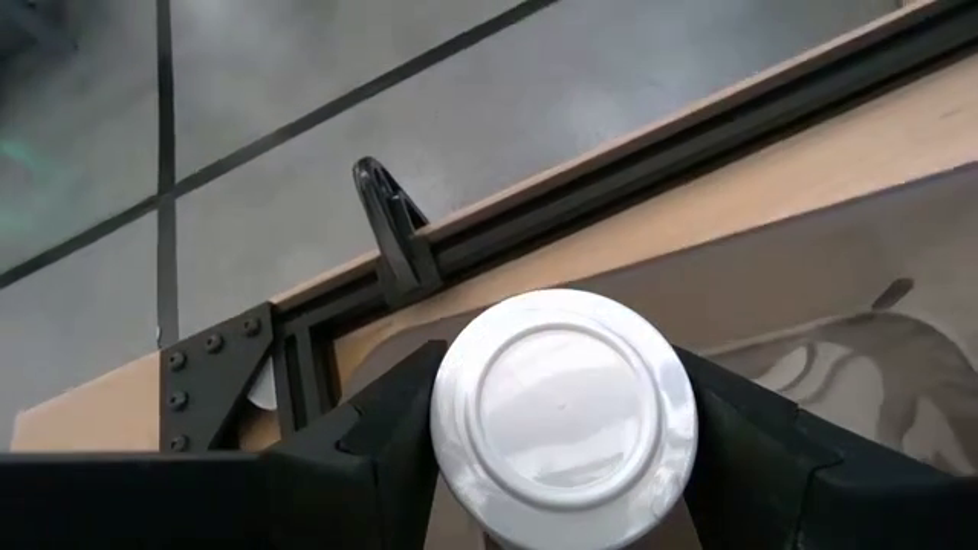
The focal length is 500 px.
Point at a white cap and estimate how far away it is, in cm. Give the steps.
Position in the image: (566, 405)
Endpoints: (431, 419), (696, 419)
Span in pixels = 696 - 431 = 265 px
Actual span: about 4.4 cm
Depth = focal length * actual span / span in pixels = 500 * 4.4 / 265 = 8.3 cm
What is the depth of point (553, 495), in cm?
7.6
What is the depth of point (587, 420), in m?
0.08
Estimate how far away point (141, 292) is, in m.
1.56
